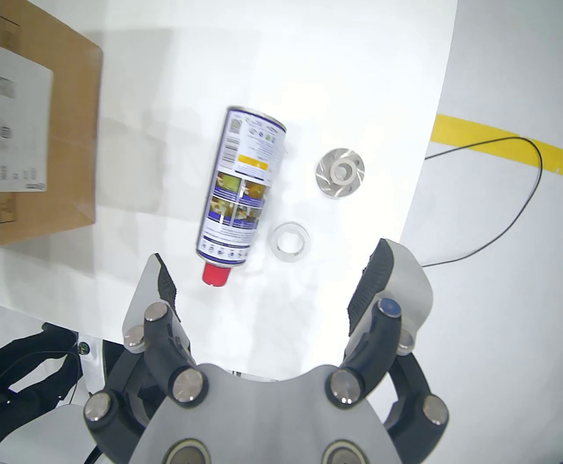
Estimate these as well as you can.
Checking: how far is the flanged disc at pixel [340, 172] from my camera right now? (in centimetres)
27.0 centimetres.

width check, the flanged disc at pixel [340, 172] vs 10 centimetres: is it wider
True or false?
False.

